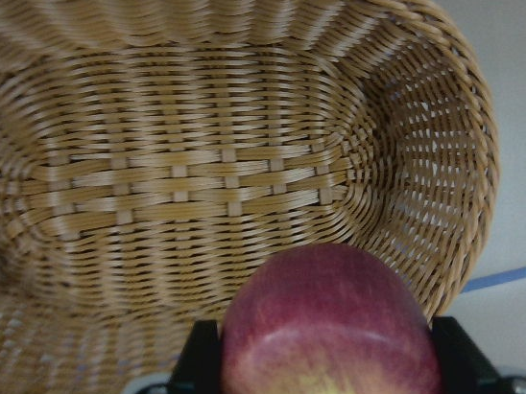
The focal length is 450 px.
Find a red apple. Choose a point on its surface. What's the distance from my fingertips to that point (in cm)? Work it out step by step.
Where the fingertips would meet: at (322, 336), depth: about 16.0 cm
Red apple: at (324, 329), depth: about 13.1 cm
Ahead = object depth - fingertip depth = 13.1 - 16.0 = -2.9 cm
Right of the fingertips: about -0.1 cm
Down from the fingertips: about -1.3 cm
Distance = sqrt(ahead^2 + right^2 + down^2) = sqrt((-2.9)^2 + (-0.1)^2 + (-1.3)^2) = 3.2 cm
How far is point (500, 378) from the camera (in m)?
0.110
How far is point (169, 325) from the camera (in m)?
0.291
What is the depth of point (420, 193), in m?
0.310
